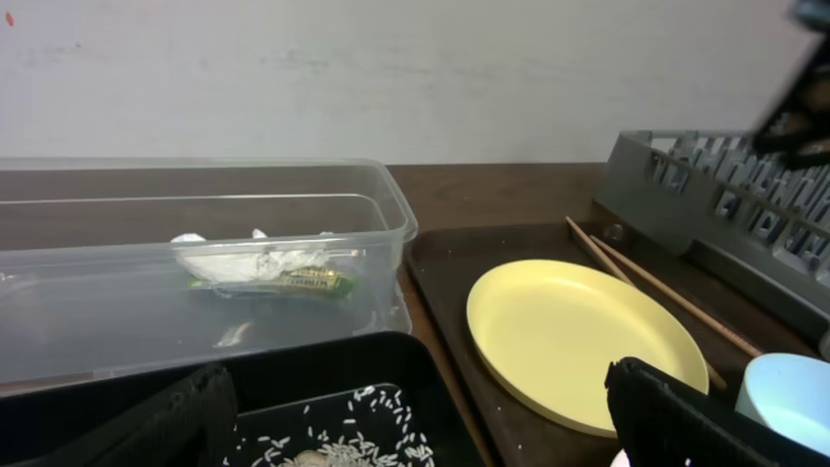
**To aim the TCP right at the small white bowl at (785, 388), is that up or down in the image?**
down

